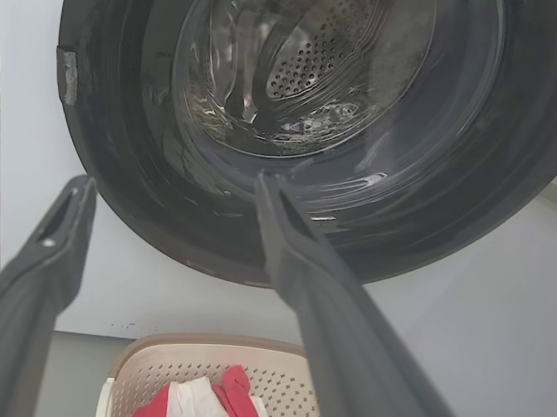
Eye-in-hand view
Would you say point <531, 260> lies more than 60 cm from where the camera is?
Yes
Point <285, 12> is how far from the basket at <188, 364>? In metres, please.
0.438
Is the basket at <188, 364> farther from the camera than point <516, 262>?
No
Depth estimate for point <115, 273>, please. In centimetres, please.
51.3
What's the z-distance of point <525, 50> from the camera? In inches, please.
15.6
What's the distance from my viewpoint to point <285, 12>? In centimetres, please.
39.2
